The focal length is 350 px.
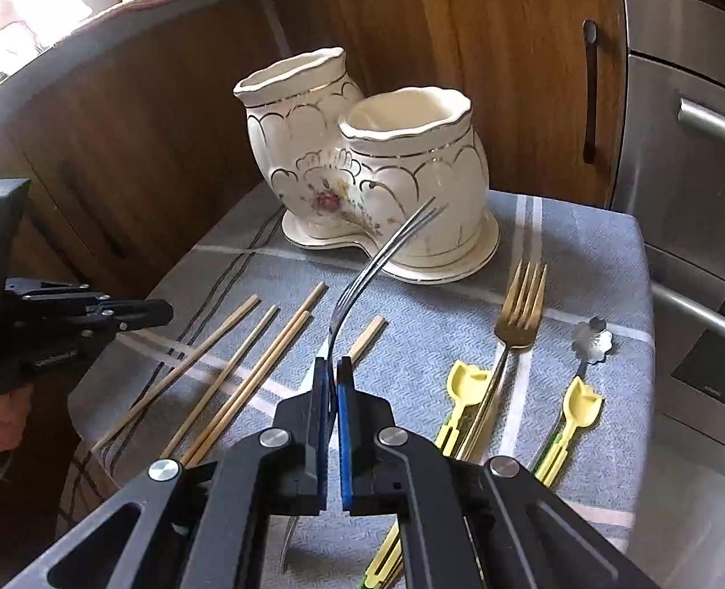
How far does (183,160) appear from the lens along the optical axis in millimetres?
405

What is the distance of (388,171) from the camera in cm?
17.8

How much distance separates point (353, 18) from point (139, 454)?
511mm

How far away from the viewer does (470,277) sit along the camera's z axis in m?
0.243

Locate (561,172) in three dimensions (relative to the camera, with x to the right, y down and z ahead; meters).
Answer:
(0.229, -0.135, 0.338)

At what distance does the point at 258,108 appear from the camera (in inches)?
7.78

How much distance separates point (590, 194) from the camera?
0.328 metres

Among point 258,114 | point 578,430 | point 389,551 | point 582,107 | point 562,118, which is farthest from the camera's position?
point 562,118

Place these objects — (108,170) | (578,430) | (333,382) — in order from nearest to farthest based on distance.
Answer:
(333,382) → (578,430) → (108,170)

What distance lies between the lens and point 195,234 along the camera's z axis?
0.460 meters

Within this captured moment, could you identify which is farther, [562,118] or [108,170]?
[108,170]

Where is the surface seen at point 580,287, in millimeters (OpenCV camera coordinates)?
(153, -4, 212)

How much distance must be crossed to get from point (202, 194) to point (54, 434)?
1.339 ft

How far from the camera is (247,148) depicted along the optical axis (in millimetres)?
475

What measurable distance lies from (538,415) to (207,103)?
0.502 meters

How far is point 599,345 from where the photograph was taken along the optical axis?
179 mm

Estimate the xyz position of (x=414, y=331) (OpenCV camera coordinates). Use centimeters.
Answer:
(3.4, 2.4, 22.5)

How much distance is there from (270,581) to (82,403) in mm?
243

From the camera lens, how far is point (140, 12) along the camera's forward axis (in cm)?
24.4

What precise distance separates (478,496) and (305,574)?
130 mm

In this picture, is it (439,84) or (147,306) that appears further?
(439,84)

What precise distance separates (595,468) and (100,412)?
35.6 cm

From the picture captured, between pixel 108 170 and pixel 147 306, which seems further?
pixel 108 170
